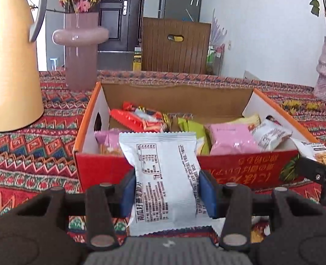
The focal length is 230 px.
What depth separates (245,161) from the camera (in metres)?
0.252

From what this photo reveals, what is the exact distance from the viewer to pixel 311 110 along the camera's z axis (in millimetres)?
581

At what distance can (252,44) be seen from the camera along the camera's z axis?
59.26 inches

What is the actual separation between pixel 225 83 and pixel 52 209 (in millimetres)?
704

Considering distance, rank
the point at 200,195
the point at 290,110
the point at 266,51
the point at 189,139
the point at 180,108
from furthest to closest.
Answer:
the point at 266,51 → the point at 290,110 → the point at 180,108 → the point at 189,139 → the point at 200,195

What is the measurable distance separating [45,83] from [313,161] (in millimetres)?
654

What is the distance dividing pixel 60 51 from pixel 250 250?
3.489 metres

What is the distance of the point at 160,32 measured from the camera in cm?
119.6

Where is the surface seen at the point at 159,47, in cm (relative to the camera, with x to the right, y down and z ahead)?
(-2.3, -47.9, 122.2)

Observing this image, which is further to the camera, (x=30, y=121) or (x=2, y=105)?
(x=30, y=121)

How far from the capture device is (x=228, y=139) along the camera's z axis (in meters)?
0.316

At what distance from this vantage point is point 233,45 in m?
1.846

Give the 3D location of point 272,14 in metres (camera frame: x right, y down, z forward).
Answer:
(0.712, -0.765, 1.207)

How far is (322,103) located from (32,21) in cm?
87.5

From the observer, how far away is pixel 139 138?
0.177 meters

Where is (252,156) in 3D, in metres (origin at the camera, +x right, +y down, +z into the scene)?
(0.105, 0.029, 0.250)

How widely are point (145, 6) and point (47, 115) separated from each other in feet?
15.155

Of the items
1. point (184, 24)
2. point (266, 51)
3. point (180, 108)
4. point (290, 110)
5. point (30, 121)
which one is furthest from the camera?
point (266, 51)

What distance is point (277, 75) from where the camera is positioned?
1.230 metres

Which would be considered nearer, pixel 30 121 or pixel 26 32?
pixel 26 32

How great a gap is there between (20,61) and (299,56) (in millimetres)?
1235

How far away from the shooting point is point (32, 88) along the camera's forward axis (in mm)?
373
